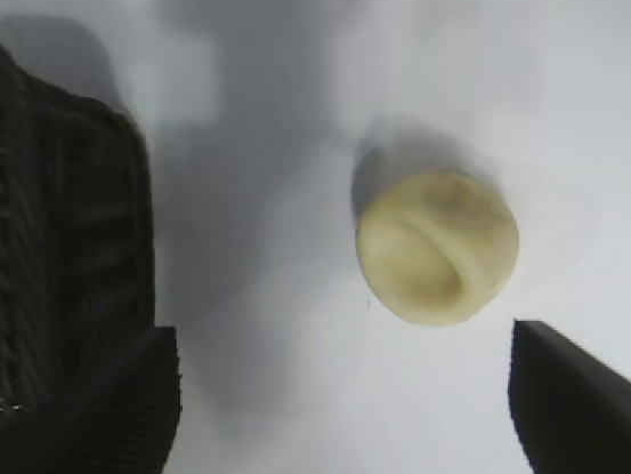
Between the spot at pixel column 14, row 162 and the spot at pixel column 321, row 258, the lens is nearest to the spot at pixel column 14, row 162.
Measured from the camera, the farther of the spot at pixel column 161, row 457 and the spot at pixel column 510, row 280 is the spot at pixel column 510, row 280.
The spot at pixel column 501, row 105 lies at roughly 0.240 m from the camera.
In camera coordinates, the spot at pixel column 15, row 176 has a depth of 0.181 m.
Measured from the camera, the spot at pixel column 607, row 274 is 0.235 m away.
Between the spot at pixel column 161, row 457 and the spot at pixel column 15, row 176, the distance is 0.109 m.
